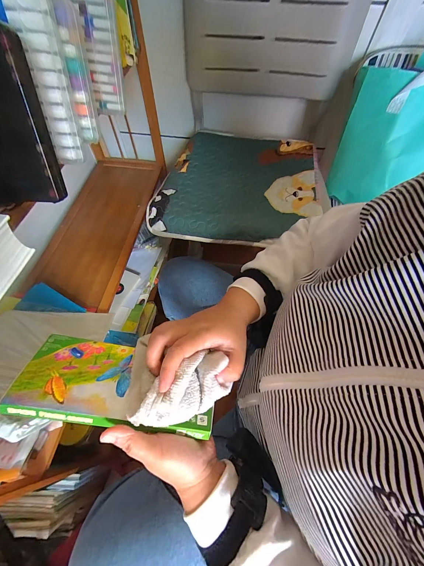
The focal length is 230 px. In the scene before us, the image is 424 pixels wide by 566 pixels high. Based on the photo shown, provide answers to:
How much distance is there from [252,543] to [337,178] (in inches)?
25.95

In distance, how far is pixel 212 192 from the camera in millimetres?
595

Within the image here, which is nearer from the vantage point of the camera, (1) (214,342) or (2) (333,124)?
(1) (214,342)

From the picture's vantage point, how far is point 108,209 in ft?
2.422

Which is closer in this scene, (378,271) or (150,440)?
(378,271)

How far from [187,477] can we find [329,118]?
851 mm

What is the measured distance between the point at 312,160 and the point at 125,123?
59.6cm

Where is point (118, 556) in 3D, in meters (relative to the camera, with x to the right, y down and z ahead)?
(-0.128, 0.374, 0.318)

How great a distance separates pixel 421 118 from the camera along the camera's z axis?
0.453 metres

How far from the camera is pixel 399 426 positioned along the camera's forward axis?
0.494 ft

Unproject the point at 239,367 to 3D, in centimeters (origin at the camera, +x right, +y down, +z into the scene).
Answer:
(3.1, 9.6, 26.4)

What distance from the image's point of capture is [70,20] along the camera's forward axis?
27.9 cm

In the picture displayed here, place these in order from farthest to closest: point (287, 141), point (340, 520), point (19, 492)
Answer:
point (287, 141), point (19, 492), point (340, 520)

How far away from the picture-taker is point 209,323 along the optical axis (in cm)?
28.0

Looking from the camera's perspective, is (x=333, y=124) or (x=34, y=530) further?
(x=333, y=124)

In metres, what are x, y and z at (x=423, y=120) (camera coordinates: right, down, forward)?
(0.411, -0.316, 0.452)

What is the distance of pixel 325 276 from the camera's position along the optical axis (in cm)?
25.2

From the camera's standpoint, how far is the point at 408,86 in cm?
42.9

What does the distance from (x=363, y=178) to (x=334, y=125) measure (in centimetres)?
28.5

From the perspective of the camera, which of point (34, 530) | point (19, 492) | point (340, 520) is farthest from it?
point (34, 530)

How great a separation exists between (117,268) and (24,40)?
1.408 feet

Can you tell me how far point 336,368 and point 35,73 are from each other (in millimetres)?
451

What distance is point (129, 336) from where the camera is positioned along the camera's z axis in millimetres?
807
